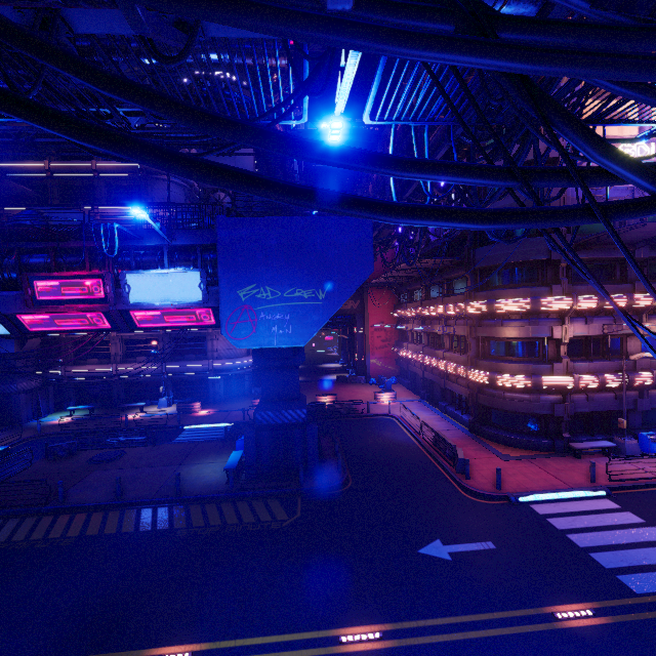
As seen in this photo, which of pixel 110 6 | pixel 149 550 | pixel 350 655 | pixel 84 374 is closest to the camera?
pixel 110 6

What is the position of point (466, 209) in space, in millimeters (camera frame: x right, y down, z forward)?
(922, -786, 2178)

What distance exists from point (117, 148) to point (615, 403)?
27009 mm

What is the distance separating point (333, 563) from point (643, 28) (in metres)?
14.3

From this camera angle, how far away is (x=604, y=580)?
34.9 ft

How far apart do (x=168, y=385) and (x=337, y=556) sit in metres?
29.2

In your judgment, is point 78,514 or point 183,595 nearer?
point 183,595

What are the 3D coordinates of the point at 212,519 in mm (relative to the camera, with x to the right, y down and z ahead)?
(-5180, 8587, 14734)

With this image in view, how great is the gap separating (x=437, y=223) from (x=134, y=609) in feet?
46.2

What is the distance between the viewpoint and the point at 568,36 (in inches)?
87.5

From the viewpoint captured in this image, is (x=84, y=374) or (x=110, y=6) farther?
(x=84, y=374)

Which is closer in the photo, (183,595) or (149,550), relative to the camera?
(183,595)

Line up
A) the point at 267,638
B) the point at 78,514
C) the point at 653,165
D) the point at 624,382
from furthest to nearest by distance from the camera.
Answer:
the point at 624,382
the point at 78,514
the point at 267,638
the point at 653,165

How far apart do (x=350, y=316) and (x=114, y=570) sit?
3989 cm

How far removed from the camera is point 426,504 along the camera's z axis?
15250 mm

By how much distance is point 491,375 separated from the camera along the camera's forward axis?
21.0 metres

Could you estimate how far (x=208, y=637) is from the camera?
30.2 ft

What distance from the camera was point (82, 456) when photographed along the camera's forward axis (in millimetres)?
21953

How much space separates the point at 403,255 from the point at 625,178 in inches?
666

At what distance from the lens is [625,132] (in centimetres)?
1806

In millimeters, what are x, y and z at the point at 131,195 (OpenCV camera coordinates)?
(-22498, -15214, 37594)

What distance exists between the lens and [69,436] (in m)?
26.8

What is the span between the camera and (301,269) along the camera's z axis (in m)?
15.5
